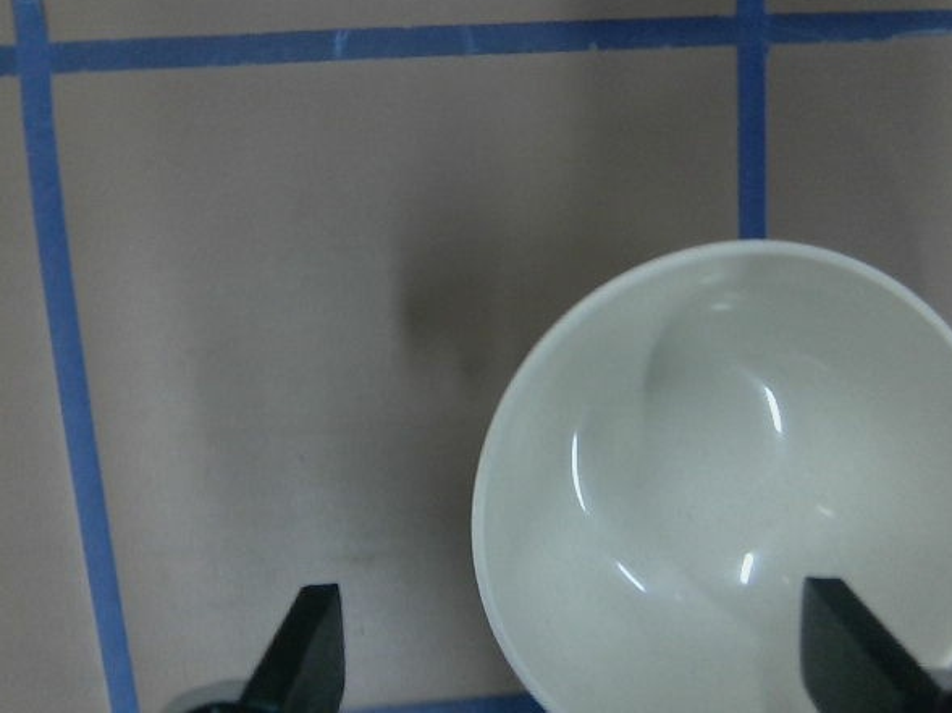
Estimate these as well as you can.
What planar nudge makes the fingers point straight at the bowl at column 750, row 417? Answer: right by 2.9 inches, up by 0.5 inches
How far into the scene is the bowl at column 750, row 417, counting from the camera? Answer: approx. 10.6 inches
